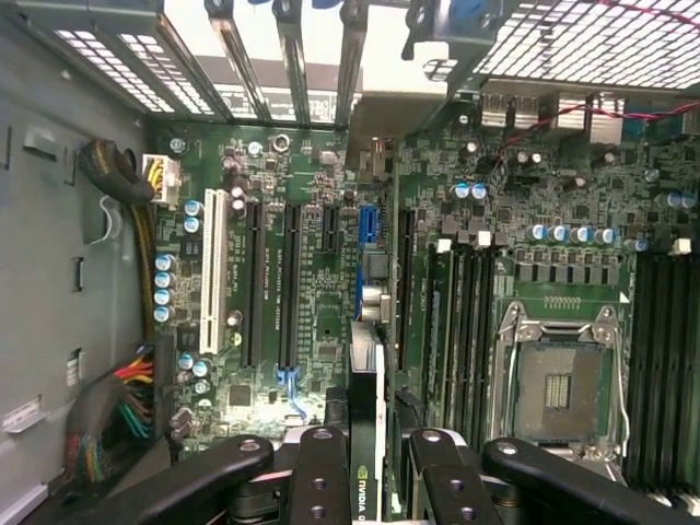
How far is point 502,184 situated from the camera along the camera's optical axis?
0.244 m

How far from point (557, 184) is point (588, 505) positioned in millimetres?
204

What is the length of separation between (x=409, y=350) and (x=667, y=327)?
6.06 inches

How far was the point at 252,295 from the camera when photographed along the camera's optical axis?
236 millimetres

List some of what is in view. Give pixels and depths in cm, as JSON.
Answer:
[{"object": "gpu", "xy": [368, 382], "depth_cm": 12.9}, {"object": "board", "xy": [329, 338], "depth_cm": 24.1}, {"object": "socket", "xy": [557, 388], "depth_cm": 25.0}]

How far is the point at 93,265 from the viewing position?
188 mm

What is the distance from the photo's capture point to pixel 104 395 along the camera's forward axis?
177 millimetres

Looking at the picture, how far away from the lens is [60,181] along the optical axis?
0.162 meters

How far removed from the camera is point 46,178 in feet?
0.504

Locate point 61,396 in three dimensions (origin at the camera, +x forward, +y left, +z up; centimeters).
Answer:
(16.8, 11.4, -5.1)

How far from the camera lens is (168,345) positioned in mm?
227

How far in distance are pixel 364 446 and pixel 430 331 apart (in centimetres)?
12.2

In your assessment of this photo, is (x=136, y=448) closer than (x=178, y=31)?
No

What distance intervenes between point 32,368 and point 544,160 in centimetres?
26.1

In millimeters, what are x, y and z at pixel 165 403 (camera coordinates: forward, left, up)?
(222, 95, -70)

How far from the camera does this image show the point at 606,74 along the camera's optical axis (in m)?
0.198

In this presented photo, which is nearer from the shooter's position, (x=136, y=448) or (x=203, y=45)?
(x=203, y=45)
